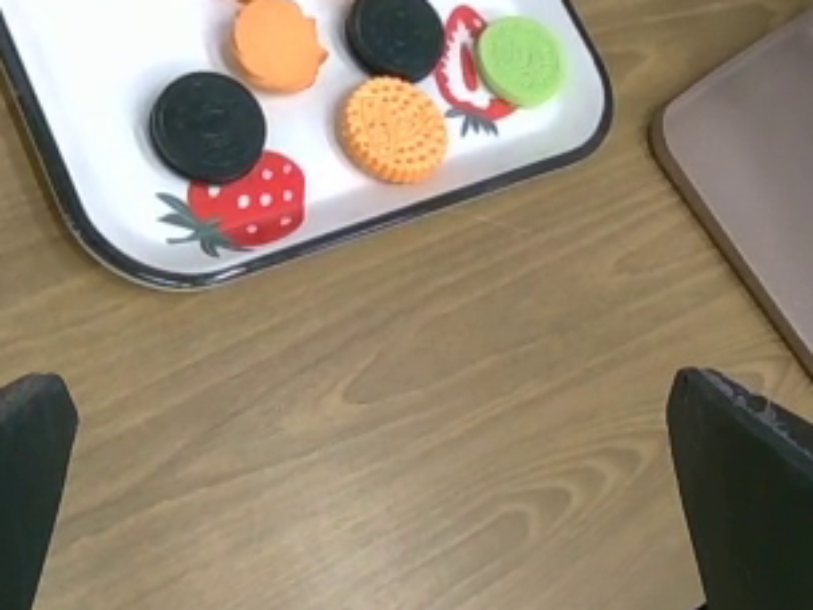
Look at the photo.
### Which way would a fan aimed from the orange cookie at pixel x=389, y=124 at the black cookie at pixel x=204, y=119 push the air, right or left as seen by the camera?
Left

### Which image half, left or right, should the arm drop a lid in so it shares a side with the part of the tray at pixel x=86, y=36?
Left

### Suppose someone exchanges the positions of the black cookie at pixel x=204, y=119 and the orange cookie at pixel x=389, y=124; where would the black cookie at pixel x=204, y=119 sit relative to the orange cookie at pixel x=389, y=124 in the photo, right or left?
Right

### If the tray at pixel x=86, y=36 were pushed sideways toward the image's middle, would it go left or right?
Right

